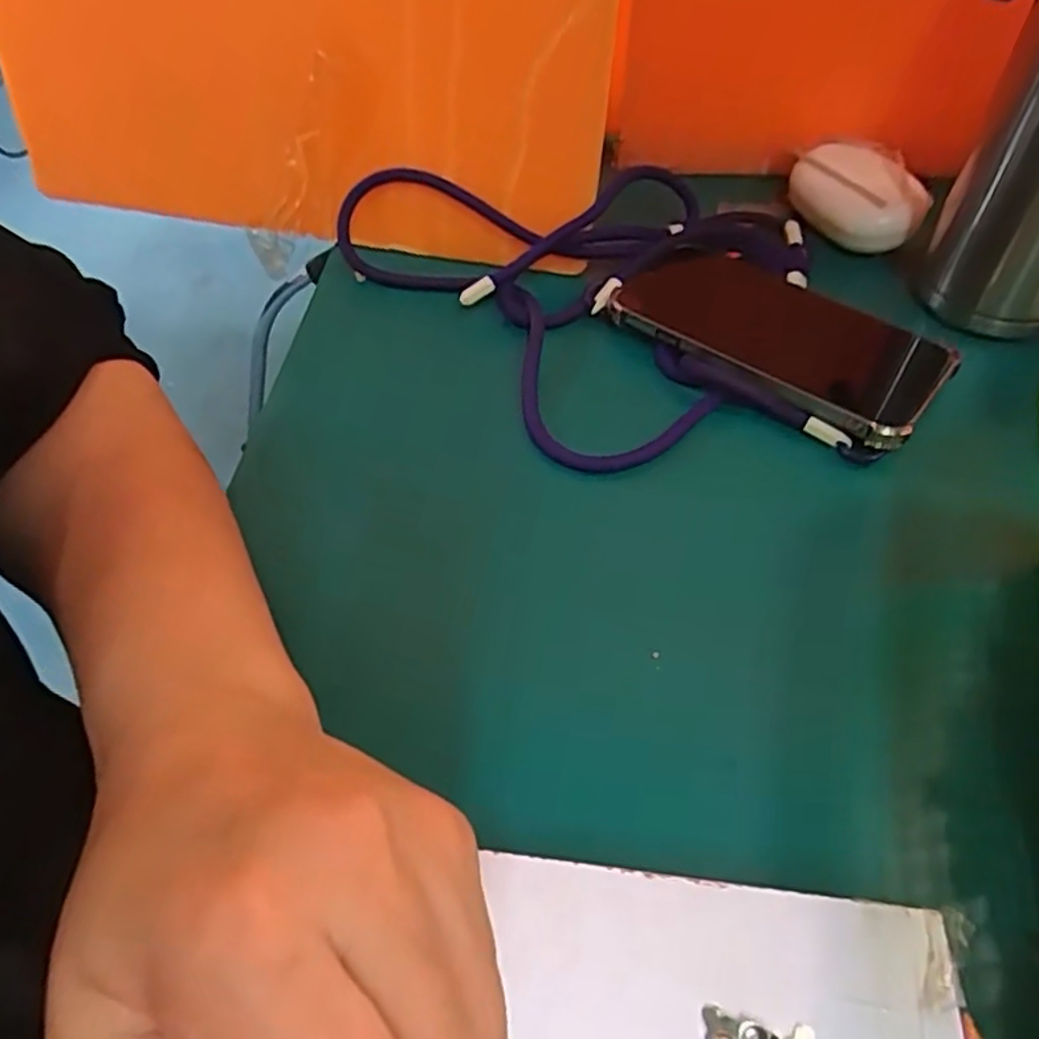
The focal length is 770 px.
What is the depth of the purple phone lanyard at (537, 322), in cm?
40.9
